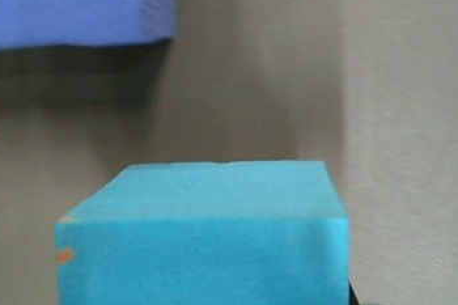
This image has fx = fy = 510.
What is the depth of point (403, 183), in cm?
18.8
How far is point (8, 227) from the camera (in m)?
0.197
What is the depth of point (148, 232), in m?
0.096
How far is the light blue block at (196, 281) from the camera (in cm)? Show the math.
Physical size ≈ 5.6 cm
Opposite edges: (59, 281), (348, 281)
Size in the image = 348 − 59 = 289 px
Distance from the camera = focal length × physical size ÷ size in the image = 510 × 5.6 ÷ 289 = 9.9 cm
